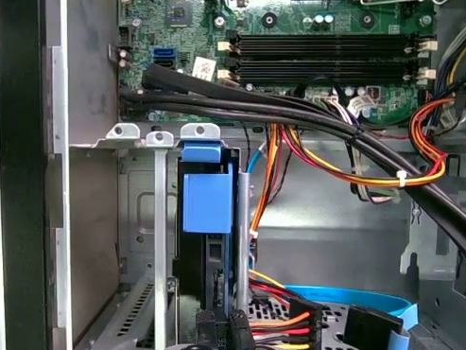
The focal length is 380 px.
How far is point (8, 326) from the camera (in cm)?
15.7
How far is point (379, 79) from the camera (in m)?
0.285
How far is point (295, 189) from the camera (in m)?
0.318
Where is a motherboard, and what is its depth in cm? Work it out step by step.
Pixel: (271, 20)
Edge pixels: (120, 31), (427, 36)
Span in the image = √((427 − 120)² + (36 − 31)²) = 307 px
True span ≈ 23.2 cm
Distance from the camera = focal length × true span / span in the image = 380 × 23.2 / 307 = 28.7 cm
